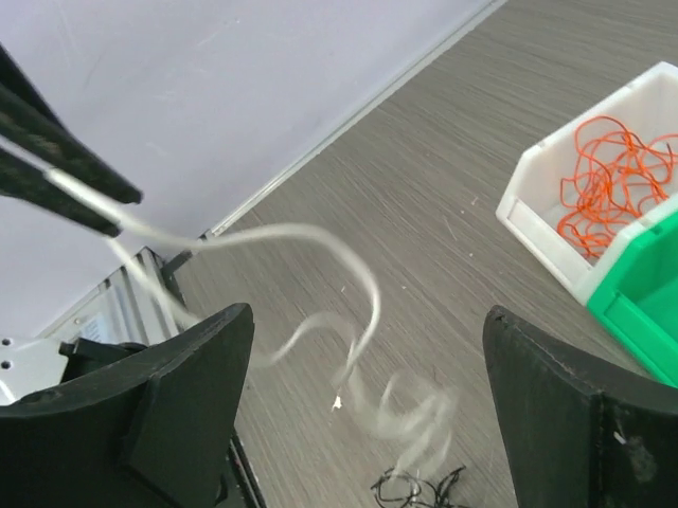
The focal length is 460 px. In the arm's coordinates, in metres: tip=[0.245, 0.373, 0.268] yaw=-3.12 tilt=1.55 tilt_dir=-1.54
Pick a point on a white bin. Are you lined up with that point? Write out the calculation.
White bin: at (667, 95)
Going straight down, the gripper lands at: (498, 483)
Offset right in the picture ≈ 0.200 m
Offset up in the picture ≈ 0.265 m
Picture right, in the arm's axes = (cos(yaw), sin(yaw)) = (cos(-3.12), sin(-3.12)) = (-1.000, -0.022)
Picture up, in the arm's axes = (-sin(yaw), cos(yaw)) = (0.022, -1.000)
Move = offset right · picture right + offset up · picture up = 0.200 · (-1.000, -0.022) + 0.265 · (0.022, -1.000) = (-0.194, -0.269) m
Goal = tip + move = (0.245, 0.373) + (-0.194, -0.269) = (0.051, 0.104) m
Distance to move = √((-0.194)² + (-0.269)²) = 0.332 m
Lined up (within 0.02 m)? 0.332 ≥ 0.02, so no
